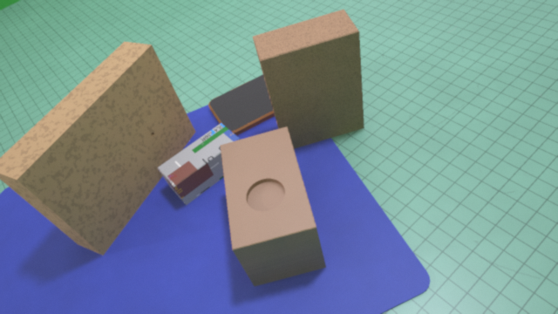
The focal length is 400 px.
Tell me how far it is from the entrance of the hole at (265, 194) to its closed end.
around 4 mm
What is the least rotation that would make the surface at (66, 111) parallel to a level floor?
around 0°
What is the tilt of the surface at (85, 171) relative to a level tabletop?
around 90°
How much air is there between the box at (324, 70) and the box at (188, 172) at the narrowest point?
around 38 mm
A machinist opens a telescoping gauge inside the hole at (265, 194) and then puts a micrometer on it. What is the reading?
around 29 mm
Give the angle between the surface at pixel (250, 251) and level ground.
around 90°
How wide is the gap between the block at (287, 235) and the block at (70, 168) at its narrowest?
around 86 mm
